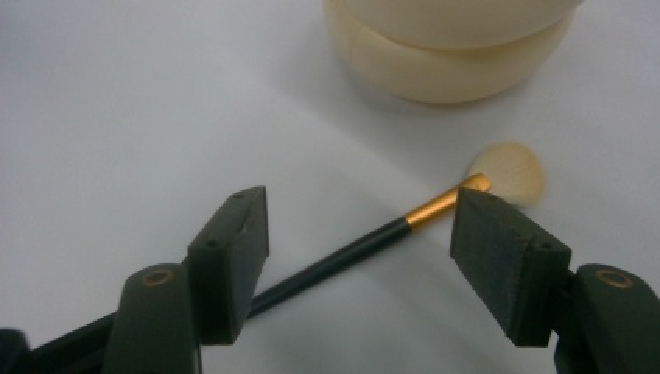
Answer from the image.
Which of the makeup brush at (x=366, y=237) and the spot at (x=279, y=153) is the camera farther from?
spot at (x=279, y=153)

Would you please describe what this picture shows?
Two dark gripper fingers are above a pale surface with a slim black and gold stick that looks like a makeup brush, a small round beige item at its end, and a rounded cream-coloured object at the top.

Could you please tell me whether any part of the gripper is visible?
Yes, its dark fingers can be seen.

Compute the norm of the vector from the makeup brush at (x=366, y=237) to the spot at (x=609, y=144). Measure in mm. No need to be exact. Just the number.
104

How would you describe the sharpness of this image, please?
Slightly soft and grainy.

